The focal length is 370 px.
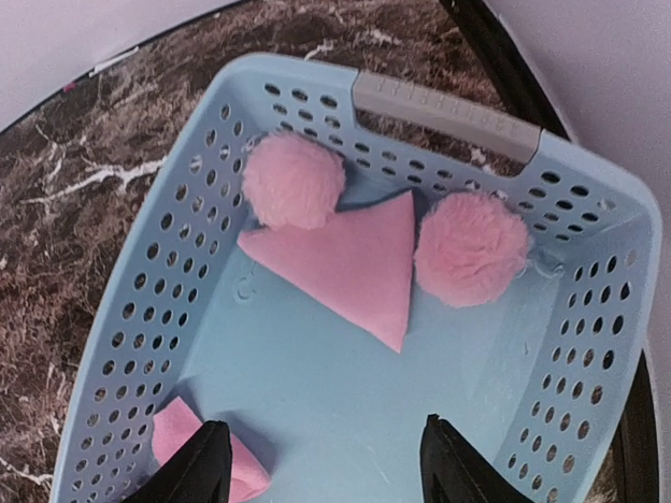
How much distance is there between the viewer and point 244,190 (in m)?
0.196

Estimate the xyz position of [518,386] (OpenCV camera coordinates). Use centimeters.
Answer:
(10.2, 7.4, 17.7)

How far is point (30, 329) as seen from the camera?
0.231m

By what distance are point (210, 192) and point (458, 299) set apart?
0.436 ft

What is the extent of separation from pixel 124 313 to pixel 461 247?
6.22 inches

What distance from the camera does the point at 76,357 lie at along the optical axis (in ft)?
0.721

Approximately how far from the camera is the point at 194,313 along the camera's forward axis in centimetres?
19.9

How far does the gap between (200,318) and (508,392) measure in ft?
0.595

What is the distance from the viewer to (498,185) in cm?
16.1

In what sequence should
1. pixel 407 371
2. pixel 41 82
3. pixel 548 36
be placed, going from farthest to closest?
pixel 41 82 > pixel 548 36 > pixel 407 371

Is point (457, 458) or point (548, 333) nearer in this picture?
point (457, 458)

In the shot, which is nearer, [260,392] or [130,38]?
[260,392]

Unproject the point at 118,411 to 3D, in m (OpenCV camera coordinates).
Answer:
(-0.112, 0.083, 0.156)

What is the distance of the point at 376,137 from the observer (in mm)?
170

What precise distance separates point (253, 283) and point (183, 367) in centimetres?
6.8

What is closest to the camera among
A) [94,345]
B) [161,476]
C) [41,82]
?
[161,476]

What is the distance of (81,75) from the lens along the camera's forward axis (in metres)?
0.309

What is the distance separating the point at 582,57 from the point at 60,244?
1.428 ft

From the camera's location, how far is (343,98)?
0.151 metres

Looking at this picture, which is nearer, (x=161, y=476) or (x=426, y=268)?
(x=161, y=476)

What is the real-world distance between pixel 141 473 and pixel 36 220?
23.5 cm

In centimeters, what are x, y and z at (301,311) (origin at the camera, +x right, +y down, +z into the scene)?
(-1.9, 3.3, 20.4)

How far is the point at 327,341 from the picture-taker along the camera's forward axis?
19.8 cm
